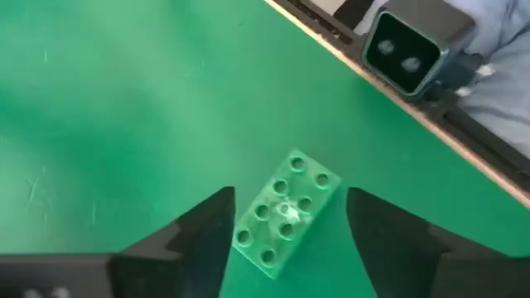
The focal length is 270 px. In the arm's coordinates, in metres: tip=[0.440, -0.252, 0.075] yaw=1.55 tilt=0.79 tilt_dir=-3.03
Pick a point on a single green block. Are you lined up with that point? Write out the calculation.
Single green block: at (285, 213)
Going straight down, the gripper lands at: (295, 214)
Offset right in the picture ≈ -0.005 m
Offset up in the picture ≈ 0.001 m
Picture right, in the arm's axes = (cos(yaw), sin(yaw)) = (cos(1.55), sin(1.55)) = (0.021, 1.000)
Picture up, in the arm's axes = (-sin(yaw), cos(yaw)) = (-1.000, 0.021)
Move = offset right × picture right + offset up × picture up = -0.005 × (0.021, 1.000) + 0.001 × (-1.000, 0.021) = (-0.001, -0.005) m
Goal = tip + move = (0.440, -0.252) + (-0.001, -0.005) = (0.439, -0.257) m
Length of the move = √((-0.001)² + (-0.005)²) = 0.005 m
Lined up (within 0.02 m)? 0.005 < 0.02, so yes
